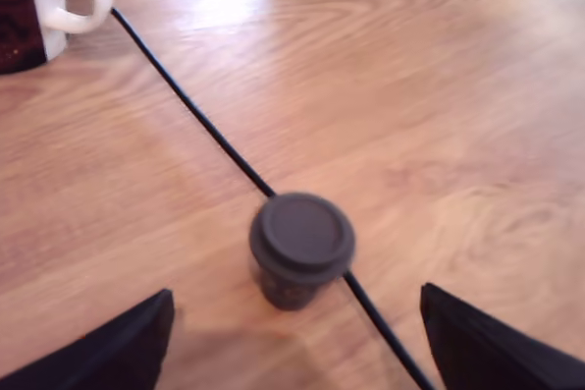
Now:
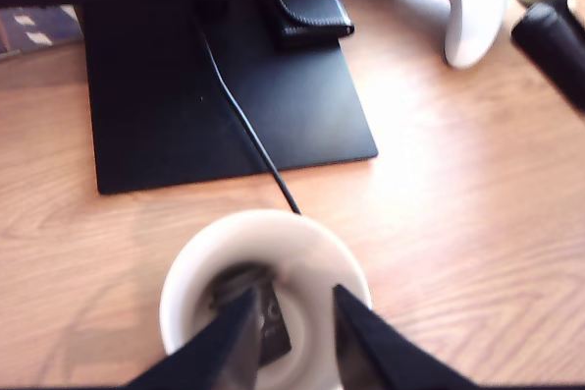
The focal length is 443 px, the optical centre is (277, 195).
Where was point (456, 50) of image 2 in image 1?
out of view
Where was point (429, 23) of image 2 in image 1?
out of view
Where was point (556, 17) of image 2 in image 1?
out of view
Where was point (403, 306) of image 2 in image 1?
[166, 36]
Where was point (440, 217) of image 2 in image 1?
out of view
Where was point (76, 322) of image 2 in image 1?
out of view
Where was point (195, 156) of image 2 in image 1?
out of view
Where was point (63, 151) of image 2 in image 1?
out of view
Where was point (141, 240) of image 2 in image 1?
out of view
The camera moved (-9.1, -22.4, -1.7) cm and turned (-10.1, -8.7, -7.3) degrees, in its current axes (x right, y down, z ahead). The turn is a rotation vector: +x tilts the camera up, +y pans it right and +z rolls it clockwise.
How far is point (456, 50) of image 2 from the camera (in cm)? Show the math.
Same point in image 1: out of view, so can't triangulate
Estimated depth ≈ 35.7 cm
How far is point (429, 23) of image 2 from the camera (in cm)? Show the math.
Same point in image 1: out of view, so can't triangulate
Estimated depth ≈ 39.4 cm
